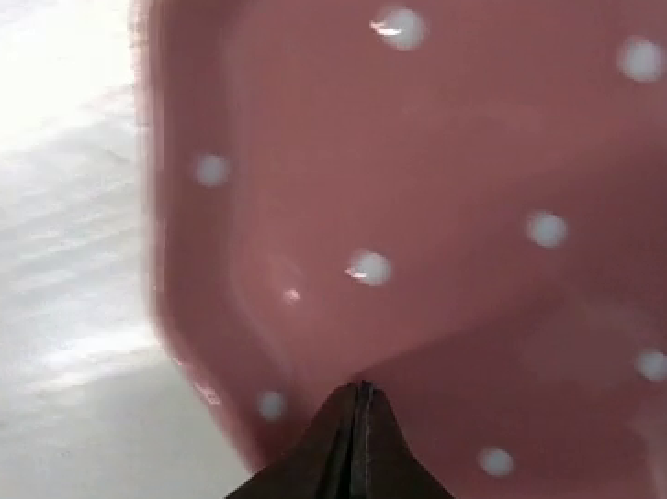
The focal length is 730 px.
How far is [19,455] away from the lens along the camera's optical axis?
17.6cm

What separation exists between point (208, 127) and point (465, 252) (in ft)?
0.18

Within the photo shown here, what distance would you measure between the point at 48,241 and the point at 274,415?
0.200 feet

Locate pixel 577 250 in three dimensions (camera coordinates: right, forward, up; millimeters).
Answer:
(46, 134, 0)

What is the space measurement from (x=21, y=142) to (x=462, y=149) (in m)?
0.09

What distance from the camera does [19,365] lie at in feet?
0.55

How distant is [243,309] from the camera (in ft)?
0.48

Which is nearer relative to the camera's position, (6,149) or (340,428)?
(340,428)

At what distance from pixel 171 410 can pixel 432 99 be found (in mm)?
91

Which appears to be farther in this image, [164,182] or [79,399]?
[79,399]

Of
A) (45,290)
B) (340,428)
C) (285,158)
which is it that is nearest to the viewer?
(340,428)

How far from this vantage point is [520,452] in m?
0.15

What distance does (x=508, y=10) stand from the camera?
12.5cm

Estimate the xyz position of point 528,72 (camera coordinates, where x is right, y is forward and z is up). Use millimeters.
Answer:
(34, 127, 31)

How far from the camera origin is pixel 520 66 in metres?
0.13

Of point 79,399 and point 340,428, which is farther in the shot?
point 79,399

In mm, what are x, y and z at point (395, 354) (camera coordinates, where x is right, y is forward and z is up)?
(13, 145, -22)

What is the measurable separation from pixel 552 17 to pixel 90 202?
9.7cm

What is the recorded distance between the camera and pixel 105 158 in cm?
15.2

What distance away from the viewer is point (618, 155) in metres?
0.13

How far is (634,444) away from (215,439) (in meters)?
0.09

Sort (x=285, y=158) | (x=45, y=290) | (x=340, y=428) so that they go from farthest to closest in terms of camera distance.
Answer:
(x=45, y=290), (x=285, y=158), (x=340, y=428)

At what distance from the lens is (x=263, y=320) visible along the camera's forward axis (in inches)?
5.82
